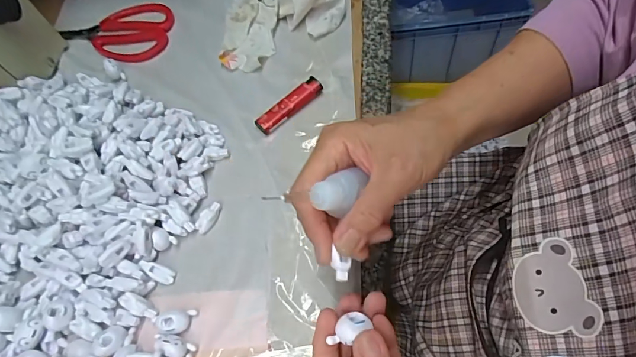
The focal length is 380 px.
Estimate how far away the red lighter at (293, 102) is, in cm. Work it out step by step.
Edge pixels: (259, 129), (319, 81)
Real size ≈ 7.6 cm
Size in pixels = √((319 - 259)² + (129 - 81)²) = 77 px
Depth = focal length · real size / size in pixels = 380 · 7.6 / 77 = 37.5 cm
